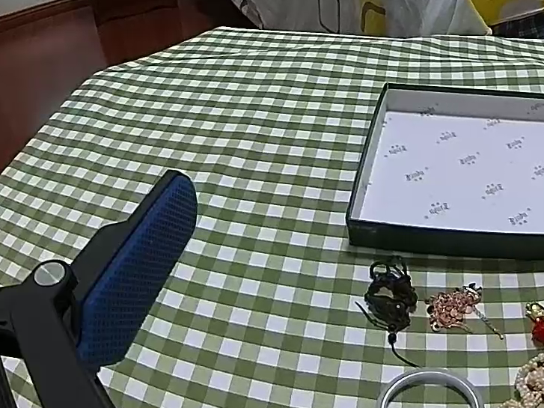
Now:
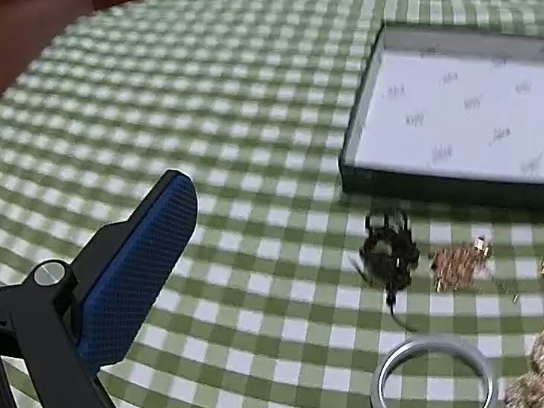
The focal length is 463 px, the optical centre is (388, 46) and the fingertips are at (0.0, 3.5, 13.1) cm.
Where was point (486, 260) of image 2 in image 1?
[476, 303]
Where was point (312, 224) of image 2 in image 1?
[322, 273]
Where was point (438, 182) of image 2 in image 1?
[435, 234]
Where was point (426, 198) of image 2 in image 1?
[425, 249]
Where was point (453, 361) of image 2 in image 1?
[446, 390]
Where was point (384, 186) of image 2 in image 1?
[388, 239]
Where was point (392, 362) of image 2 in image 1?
[393, 391]
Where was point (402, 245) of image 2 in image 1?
[403, 290]
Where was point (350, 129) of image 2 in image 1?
[356, 186]
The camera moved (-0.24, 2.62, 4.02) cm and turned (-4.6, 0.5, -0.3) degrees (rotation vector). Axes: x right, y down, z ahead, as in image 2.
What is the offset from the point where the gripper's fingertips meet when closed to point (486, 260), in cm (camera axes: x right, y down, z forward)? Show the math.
Match in image 1: (476, 303)
Lens distortion: too large to triangulate
Estimated depth ≈ 28.2 cm
Right of the camera ≈ 6.5 cm
Down from the camera ≈ 14.3 cm
From the fingertips = (right, down, depth) − fingertips = (6.5, 14.3, 28.2) − (0.0, 3.5, 13.1) = (6.5, 10.8, 15.1) cm
Between the fingers? no
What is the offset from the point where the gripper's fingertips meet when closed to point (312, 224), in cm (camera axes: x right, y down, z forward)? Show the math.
Match in image 1: (322, 273)
Lens distortion: too large to triangulate
Estimated depth ≈ 30.6 cm
Right of the camera ≈ -5.4 cm
Down from the camera ≈ 12.6 cm
From the fingertips = (right, down, depth) − fingertips = (-5.4, 12.6, 30.6) − (0.0, 3.5, 13.1) = (-5.4, 9.1, 17.5) cm
Between the fingers? no
